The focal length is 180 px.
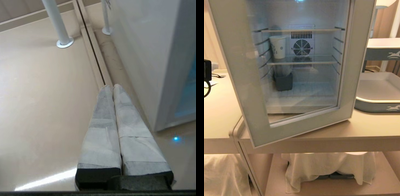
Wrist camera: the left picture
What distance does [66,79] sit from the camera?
19.46 inches

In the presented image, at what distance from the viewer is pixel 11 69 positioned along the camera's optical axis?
1.848ft

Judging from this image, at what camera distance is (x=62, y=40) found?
57.7cm

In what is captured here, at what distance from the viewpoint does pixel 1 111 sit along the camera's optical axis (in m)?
0.47

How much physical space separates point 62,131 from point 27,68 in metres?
0.26

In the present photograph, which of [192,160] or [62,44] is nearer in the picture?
[192,160]

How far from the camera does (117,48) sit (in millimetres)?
509

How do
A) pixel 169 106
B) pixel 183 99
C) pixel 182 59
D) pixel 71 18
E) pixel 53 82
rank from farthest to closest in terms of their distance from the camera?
pixel 71 18, pixel 53 82, pixel 183 99, pixel 169 106, pixel 182 59

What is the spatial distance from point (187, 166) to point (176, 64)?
21.4cm

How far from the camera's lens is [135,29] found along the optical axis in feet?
0.92

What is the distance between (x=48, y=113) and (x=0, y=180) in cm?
17.1

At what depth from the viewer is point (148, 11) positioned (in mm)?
209

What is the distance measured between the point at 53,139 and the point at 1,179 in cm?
12.9

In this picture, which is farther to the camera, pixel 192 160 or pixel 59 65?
pixel 59 65

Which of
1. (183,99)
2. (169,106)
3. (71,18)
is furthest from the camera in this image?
(71,18)

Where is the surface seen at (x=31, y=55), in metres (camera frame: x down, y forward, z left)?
(-0.140, 0.585, 0.219)

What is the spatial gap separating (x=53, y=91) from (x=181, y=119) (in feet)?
1.04

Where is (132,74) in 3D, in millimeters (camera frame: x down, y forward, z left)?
(-54, 409, -79)

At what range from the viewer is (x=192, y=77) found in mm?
366

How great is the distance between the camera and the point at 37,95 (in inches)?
18.91

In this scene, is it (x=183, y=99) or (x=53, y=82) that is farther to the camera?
(x=53, y=82)

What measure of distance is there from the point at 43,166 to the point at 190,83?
0.34 m

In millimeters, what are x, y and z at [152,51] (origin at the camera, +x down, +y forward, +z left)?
(-62, 237, -72)
